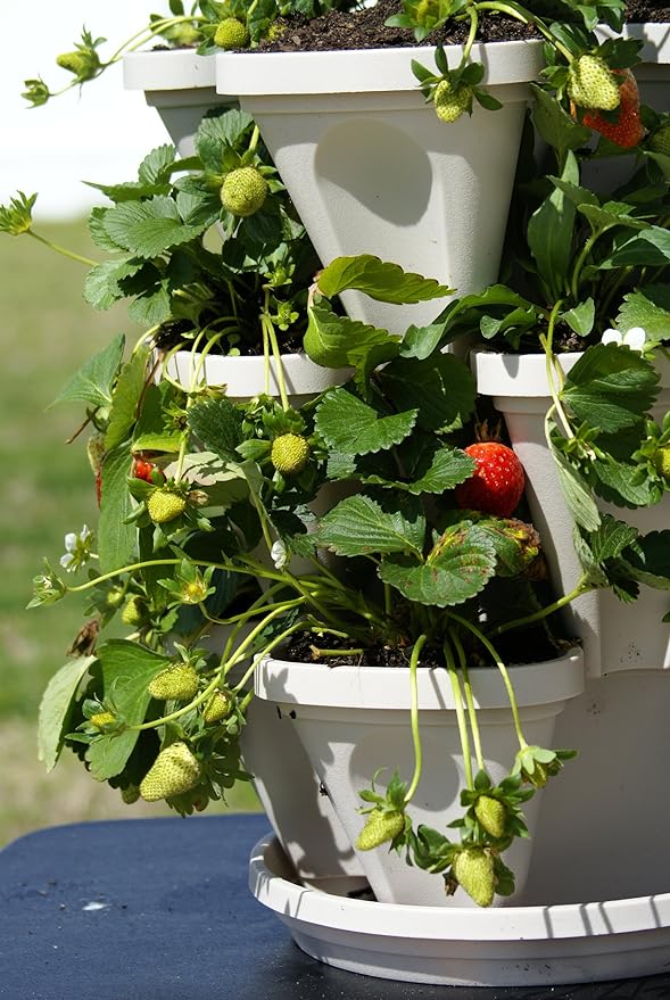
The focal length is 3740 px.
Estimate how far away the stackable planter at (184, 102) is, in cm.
164.0
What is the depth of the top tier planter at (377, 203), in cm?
151.0
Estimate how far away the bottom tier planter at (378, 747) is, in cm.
151.7
